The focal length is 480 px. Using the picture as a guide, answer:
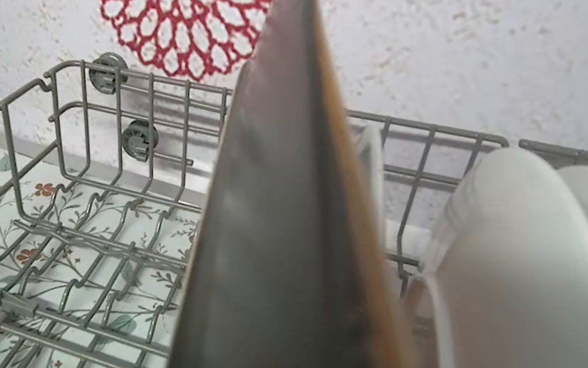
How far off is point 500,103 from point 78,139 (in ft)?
1.196

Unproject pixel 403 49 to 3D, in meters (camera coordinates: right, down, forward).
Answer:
(0.073, -0.090, 0.354)

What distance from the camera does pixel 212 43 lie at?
0.379 m

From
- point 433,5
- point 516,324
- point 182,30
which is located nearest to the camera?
point 516,324

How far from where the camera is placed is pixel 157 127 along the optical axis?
0.401 meters

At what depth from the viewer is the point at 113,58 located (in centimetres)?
38.8

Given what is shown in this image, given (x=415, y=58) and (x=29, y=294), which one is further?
(x=415, y=58)

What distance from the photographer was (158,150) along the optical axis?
1.332 ft

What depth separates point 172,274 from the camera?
1.055 ft

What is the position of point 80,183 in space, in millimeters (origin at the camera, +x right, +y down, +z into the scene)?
(-185, 0, 385)

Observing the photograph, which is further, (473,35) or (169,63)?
(169,63)

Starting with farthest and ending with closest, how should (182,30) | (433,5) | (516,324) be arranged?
(182,30), (433,5), (516,324)

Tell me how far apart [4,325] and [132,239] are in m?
0.102

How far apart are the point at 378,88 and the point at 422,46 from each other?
0.040 metres

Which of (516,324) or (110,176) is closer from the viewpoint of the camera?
(516,324)

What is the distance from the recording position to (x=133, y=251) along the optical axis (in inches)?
13.05

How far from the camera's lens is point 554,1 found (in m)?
0.323

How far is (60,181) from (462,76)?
1.055 ft

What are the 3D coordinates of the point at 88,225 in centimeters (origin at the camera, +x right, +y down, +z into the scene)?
(-15.8, 3.0, 34.6)

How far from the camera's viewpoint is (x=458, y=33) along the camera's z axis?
34.2 centimetres

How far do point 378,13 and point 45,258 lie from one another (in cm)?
28.1

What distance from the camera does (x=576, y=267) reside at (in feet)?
0.348

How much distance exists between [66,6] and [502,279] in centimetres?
40.3
